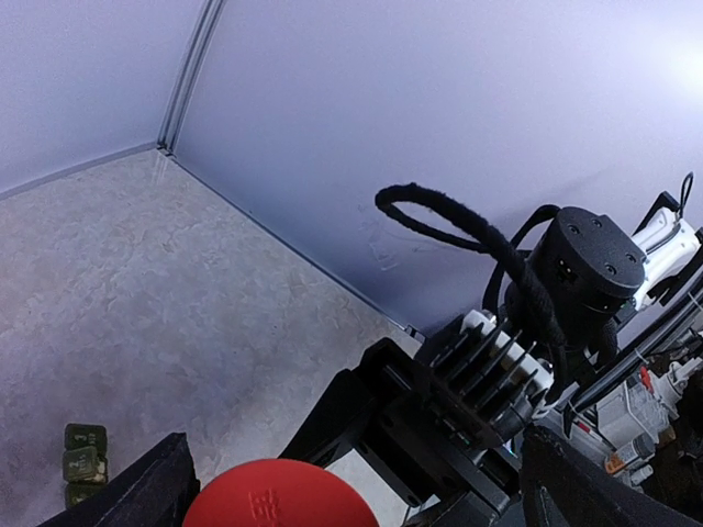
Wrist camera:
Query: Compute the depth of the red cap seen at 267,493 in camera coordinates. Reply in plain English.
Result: It's about 8.1 cm away.
